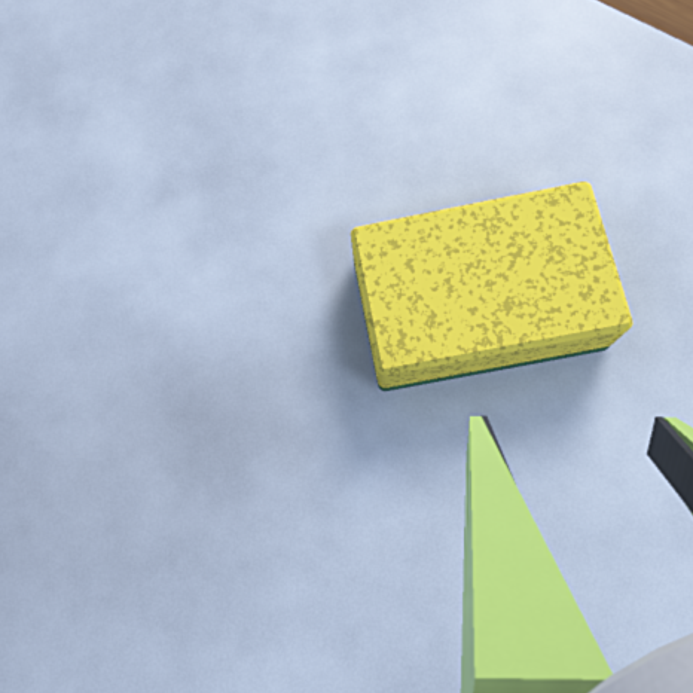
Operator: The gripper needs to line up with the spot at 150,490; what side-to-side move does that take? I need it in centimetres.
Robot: Taken left-right from the claw, the spot at 150,490 is located 12.4 cm left.
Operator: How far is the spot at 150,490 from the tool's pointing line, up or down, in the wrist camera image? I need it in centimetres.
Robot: Aligning the fingers with the spot at 150,490, as seen in the wrist camera, takes a vertical move of 8.4 cm down.
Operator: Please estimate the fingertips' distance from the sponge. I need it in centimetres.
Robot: The sponge lies roughly 10.9 cm from the fingertips.
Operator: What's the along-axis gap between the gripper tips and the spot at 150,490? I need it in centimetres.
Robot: Along where the gripper points, the separation between its tips and the spot at 150,490 is 9.5 cm.
